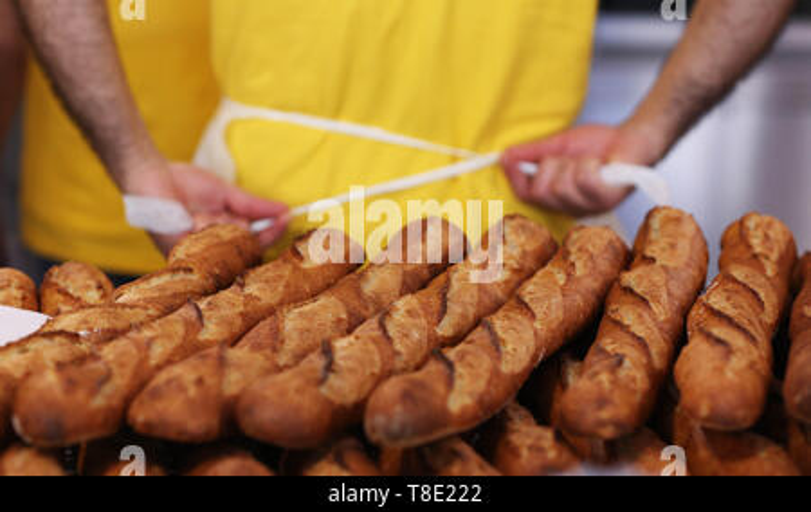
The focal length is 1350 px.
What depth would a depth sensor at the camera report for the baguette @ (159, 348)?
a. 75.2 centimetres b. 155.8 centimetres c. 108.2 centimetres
c. 108.2 centimetres

